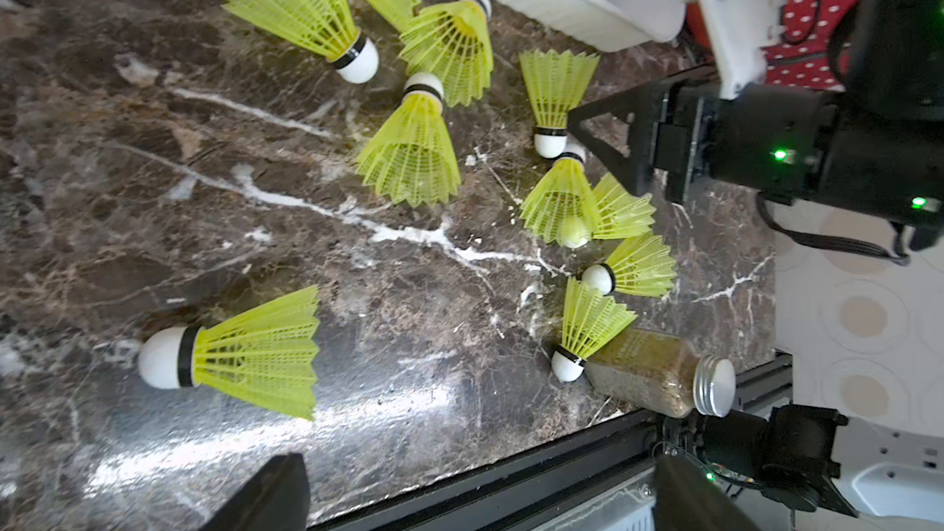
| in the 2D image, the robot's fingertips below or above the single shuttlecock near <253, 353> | below |
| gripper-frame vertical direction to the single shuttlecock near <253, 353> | down |
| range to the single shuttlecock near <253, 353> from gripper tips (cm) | 14.9 |
